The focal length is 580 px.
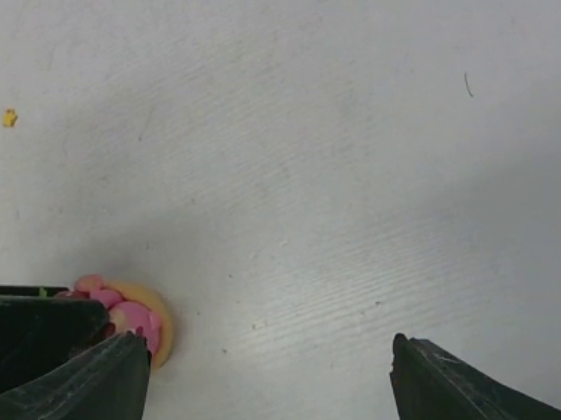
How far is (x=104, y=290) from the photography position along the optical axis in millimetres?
303

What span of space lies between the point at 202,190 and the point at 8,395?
0.809ft

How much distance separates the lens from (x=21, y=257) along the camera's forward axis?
1.221ft

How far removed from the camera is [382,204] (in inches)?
11.68

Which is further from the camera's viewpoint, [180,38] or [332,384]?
[180,38]

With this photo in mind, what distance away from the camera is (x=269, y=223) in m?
0.316

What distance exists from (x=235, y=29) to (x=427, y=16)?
0.368 feet

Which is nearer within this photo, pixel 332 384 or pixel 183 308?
pixel 332 384

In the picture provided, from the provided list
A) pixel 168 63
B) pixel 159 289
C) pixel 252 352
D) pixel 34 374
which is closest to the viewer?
pixel 34 374

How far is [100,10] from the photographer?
1.289ft

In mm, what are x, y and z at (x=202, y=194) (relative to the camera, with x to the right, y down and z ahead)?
(-45, -9, 335)

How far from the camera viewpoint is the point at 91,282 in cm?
31.2

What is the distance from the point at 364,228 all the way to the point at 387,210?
1.5 centimetres

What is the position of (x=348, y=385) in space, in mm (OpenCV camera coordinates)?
(34, 88, 283)

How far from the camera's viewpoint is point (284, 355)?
29.7 cm

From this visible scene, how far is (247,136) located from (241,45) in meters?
0.057

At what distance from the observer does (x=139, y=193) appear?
350 millimetres

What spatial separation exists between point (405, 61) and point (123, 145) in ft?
0.580

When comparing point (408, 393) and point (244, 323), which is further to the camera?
point (244, 323)

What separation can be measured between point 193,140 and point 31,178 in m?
0.123

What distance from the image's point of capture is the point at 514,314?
264 millimetres

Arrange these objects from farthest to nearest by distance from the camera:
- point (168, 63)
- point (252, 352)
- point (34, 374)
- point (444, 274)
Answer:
1. point (168, 63)
2. point (252, 352)
3. point (444, 274)
4. point (34, 374)

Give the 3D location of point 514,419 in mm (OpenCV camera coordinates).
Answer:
(34, 30, 81)
